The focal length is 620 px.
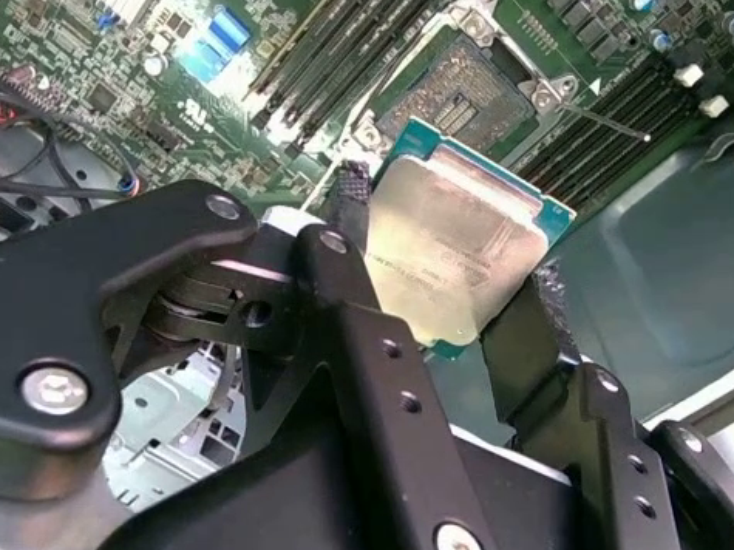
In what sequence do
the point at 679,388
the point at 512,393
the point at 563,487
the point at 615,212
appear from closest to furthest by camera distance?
1. the point at 563,487
2. the point at 512,393
3. the point at 679,388
4. the point at 615,212

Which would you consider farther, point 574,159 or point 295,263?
point 574,159

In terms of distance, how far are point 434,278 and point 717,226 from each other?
16.4 centimetres

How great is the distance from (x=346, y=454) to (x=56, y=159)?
1.002 ft

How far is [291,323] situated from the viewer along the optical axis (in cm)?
10.8

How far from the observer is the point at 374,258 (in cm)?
14.6

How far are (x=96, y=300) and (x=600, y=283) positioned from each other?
251 mm

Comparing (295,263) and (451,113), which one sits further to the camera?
(451,113)

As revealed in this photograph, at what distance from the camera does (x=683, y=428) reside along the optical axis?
0.112 meters

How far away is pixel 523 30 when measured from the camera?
276mm

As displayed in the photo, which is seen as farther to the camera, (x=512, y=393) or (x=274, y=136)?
(x=274, y=136)

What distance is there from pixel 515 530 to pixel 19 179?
328 millimetres

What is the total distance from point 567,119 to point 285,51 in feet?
0.450

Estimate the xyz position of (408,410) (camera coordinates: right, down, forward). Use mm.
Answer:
(6, 18, 80)

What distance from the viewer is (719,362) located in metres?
0.197

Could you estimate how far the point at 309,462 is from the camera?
0.071 meters

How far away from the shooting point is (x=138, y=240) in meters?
0.088

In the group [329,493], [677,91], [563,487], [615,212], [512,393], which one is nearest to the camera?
[329,493]

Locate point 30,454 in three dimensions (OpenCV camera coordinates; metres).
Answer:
(-0.031, 0.017, 0.057)

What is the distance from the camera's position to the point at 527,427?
12.6 centimetres

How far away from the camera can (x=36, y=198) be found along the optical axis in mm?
359

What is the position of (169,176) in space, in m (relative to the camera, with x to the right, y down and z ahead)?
(-0.103, -0.051, 0.328)
